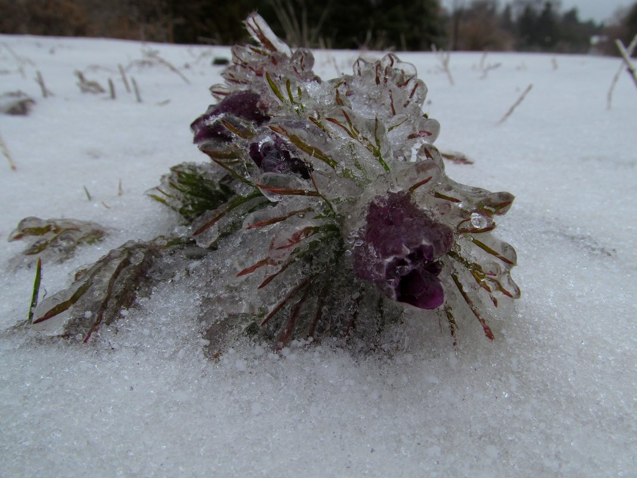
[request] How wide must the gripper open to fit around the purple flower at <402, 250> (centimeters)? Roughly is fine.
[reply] 3 centimeters
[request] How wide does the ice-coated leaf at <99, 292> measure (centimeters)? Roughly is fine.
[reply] 2 centimeters
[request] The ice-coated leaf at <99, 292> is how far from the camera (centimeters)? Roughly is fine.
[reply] 22 centimeters
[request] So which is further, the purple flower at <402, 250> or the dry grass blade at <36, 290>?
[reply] The dry grass blade
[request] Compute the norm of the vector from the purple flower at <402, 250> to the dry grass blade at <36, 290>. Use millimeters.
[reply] 142 millimeters
